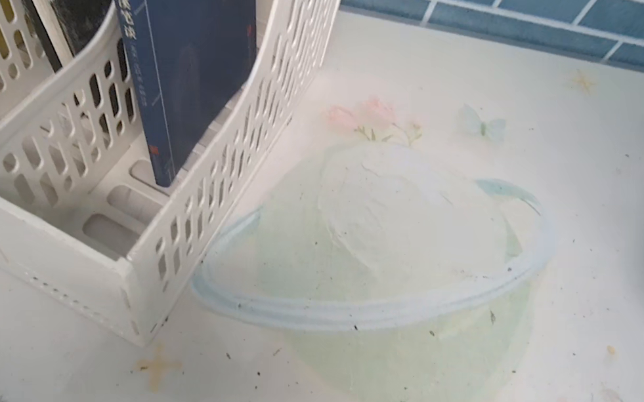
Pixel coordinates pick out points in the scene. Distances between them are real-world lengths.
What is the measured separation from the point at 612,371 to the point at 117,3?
13.80 inches

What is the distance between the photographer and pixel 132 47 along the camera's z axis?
7.98 inches

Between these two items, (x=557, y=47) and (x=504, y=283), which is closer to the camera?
(x=504, y=283)

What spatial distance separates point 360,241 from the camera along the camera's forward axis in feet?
0.998

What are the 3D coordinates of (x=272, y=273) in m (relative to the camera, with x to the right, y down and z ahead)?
(-0.032, 0.044, 0.277)

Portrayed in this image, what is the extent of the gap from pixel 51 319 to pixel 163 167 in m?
0.102

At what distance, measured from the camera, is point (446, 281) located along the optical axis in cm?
30.3

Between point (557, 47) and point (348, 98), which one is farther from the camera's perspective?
point (557, 47)

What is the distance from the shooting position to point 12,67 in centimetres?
27.7

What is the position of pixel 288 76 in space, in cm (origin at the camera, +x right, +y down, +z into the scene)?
(-2.3, -7.5, 29.0)

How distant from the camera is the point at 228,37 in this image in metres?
0.290

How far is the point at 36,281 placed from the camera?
0.746 feet

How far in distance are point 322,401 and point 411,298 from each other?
8.6 centimetres

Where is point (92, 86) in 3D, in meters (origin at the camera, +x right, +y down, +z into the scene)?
(-0.128, -0.059, 0.240)

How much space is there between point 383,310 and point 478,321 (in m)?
0.065

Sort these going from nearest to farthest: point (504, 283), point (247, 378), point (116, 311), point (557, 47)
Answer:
point (116, 311), point (247, 378), point (504, 283), point (557, 47)

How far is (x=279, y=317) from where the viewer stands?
10.40 inches

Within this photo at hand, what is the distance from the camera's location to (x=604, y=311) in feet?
1.053

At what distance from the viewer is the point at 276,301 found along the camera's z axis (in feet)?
0.880

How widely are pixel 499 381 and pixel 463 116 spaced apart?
20.9cm

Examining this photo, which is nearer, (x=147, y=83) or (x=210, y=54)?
(x=147, y=83)

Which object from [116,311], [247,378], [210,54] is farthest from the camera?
[210,54]

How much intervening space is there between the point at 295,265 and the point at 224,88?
0.128 m
